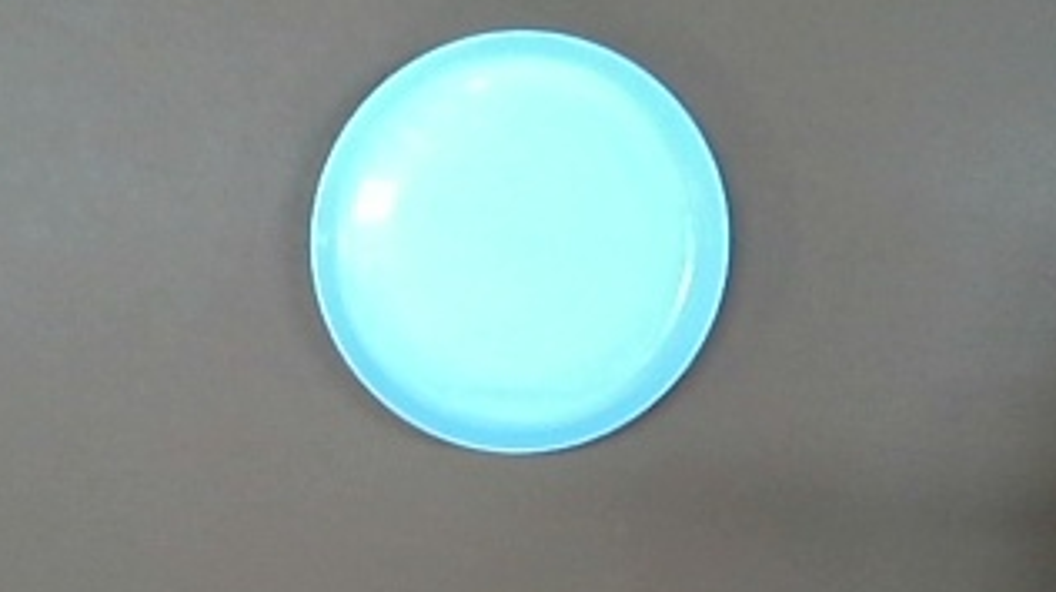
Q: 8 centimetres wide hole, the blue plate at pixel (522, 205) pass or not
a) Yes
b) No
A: b
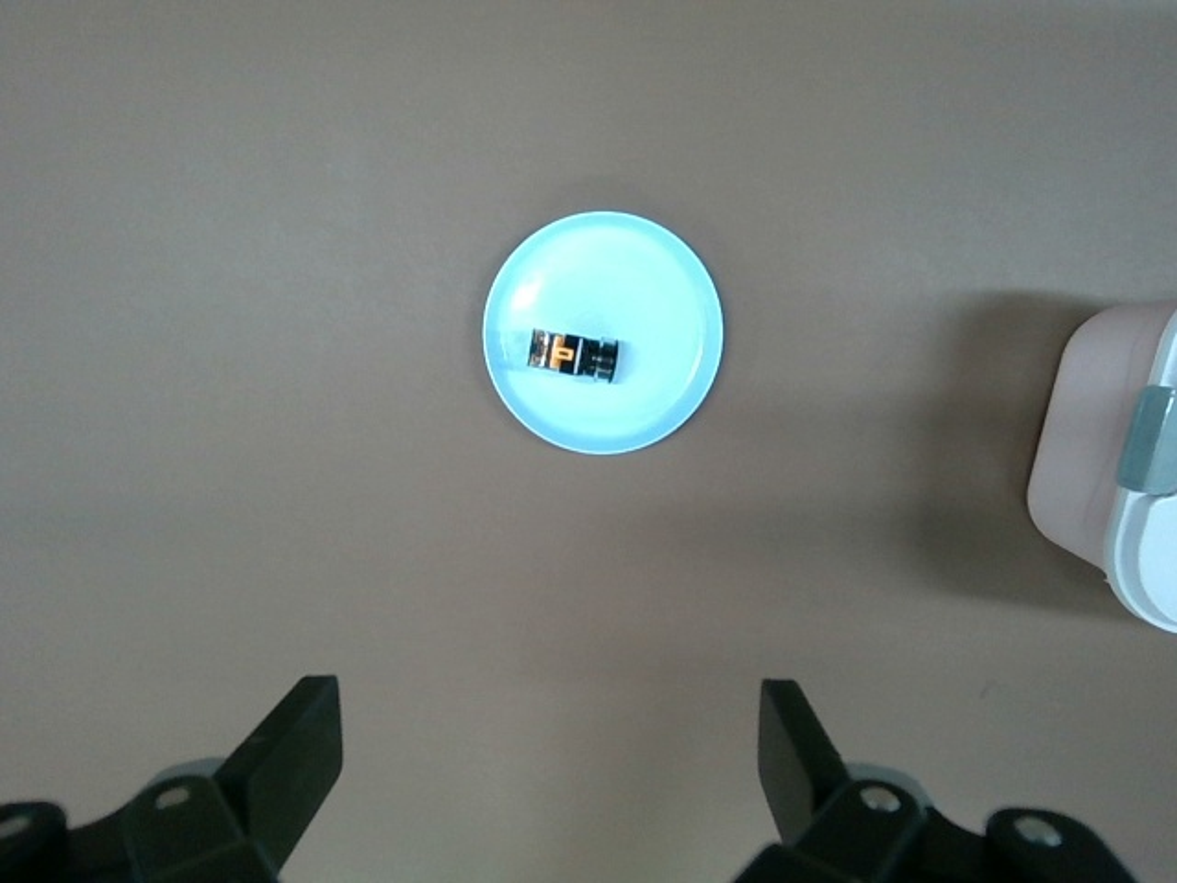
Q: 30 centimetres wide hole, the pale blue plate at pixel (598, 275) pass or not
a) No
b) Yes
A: b
